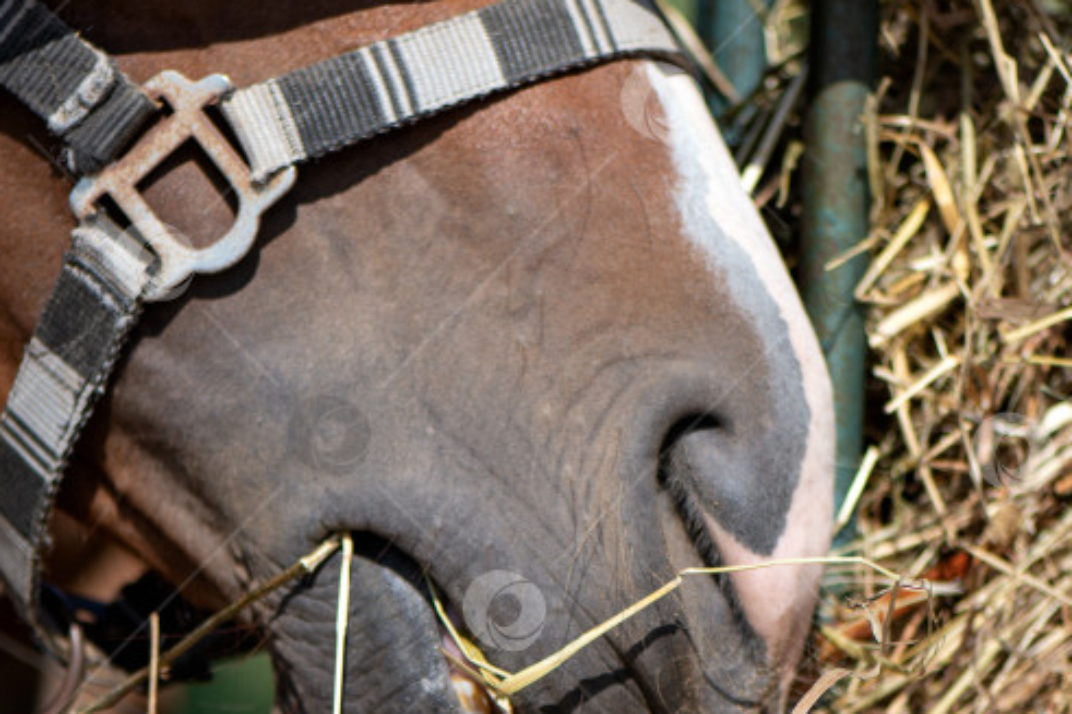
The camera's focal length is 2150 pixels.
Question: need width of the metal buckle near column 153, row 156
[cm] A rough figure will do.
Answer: My estimate is 5 cm.

